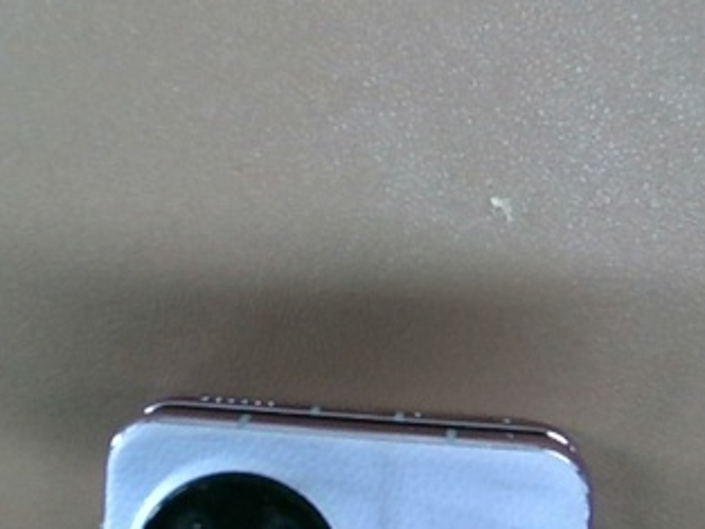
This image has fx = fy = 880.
What's the z-distance of point (325, 489) from the camera? A rough figure will do.
Approx. 13 centimeters.
Quick one: depth of point (359, 516)? A rough figure will do.
Approx. 13 centimeters.
Is point (73, 154) more distant from the camera than 30 centimeters?
No.
How far from point (73, 154) is point (226, 70)? A rough figure will do.
Approx. 3 centimeters.
From where this photo was taken, how far away is point (226, 70)? A rough figure will do.
Approx. 15 centimeters.
Depth to point (320, 210), please. A rough figure will do.
Approx. 14 centimeters.
Can you measure point (431, 282) to point (320, 210)? A rough figure will do.
Approx. 2 centimeters.
